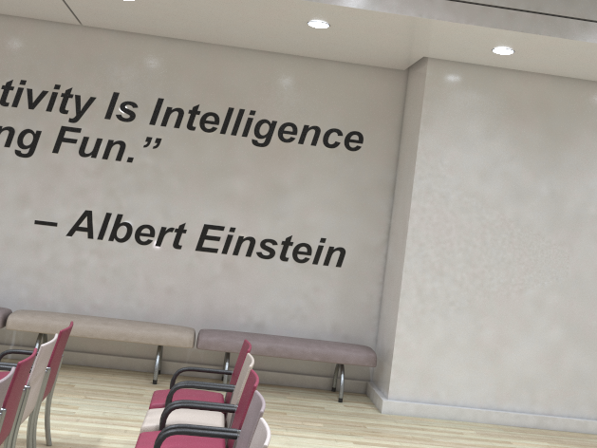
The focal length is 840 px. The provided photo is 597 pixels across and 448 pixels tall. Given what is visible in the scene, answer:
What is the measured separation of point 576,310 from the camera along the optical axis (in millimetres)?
8447

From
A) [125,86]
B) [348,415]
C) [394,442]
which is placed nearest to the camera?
[394,442]

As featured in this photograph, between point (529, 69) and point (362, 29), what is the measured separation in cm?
191

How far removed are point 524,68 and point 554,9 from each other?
1425 millimetres

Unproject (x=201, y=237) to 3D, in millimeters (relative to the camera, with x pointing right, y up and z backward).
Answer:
(-1023, -144, -8917)

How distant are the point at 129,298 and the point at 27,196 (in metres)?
1.48

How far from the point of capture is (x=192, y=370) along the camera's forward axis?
605 centimetres

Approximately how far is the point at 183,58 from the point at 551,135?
3874 millimetres

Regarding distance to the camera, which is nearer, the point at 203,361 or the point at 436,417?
the point at 436,417

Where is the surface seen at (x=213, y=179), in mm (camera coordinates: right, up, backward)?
(-904, 469, -8911)

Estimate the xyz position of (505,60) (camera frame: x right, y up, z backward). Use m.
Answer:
(1.95, 1.55, -7.89)

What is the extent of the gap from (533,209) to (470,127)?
1037 mm

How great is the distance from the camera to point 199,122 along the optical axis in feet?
29.1

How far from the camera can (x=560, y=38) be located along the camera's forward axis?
6.79m

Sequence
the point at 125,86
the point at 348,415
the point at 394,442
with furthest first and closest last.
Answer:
1. the point at 125,86
2. the point at 348,415
3. the point at 394,442

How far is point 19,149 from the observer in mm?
8712

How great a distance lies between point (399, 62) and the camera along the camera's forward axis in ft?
28.2

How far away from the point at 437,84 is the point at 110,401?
4288 mm

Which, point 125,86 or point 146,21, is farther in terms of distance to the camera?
point 125,86

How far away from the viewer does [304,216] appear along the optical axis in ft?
29.6

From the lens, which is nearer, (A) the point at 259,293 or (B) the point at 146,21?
(B) the point at 146,21

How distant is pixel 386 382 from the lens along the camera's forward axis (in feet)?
27.6

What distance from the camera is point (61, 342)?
18.3 ft
